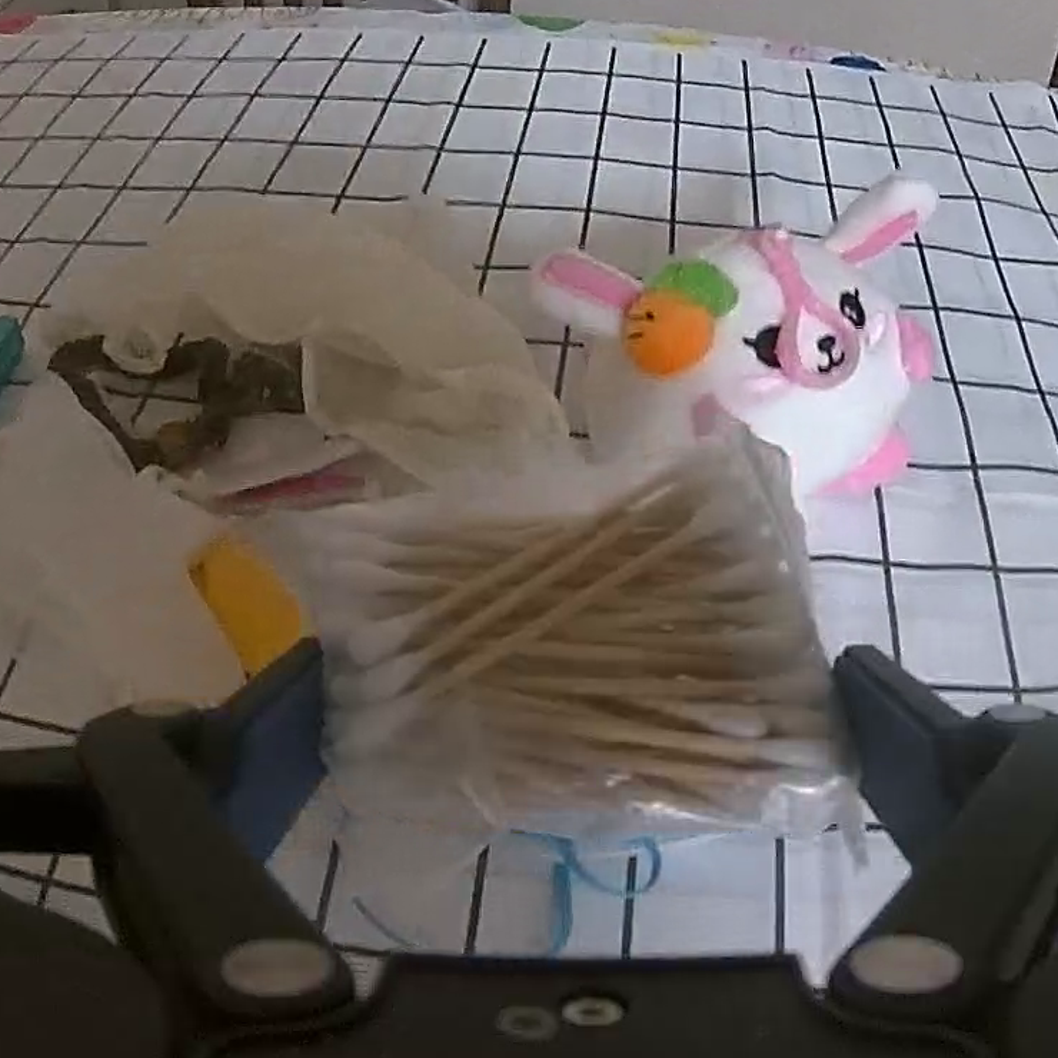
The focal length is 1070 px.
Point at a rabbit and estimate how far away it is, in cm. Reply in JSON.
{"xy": [774, 332], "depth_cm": 29.4}
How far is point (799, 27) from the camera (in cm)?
130.1
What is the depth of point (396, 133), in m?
0.52
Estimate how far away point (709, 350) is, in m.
0.29
